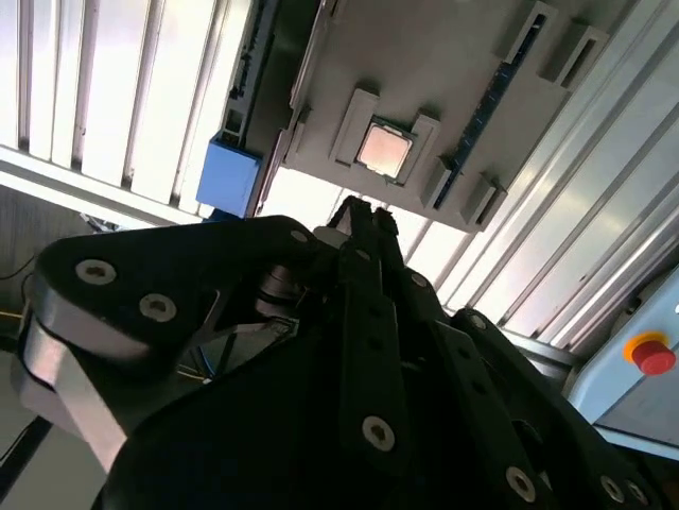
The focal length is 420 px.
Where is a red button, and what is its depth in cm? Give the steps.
Position in the image: (651, 356)
Endpoints: (641, 370), (665, 346)
Span in the image = sqrt((665 - 641)**2 + (370 - 346)**2) = 34 px
Actual span ~ 2.8 cm
Distance = focal length * actual span / span in the image = 420 * 2.8 / 34 = 34.6 cm
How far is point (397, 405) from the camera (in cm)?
7.1
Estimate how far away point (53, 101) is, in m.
0.309
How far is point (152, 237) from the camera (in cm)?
8.6
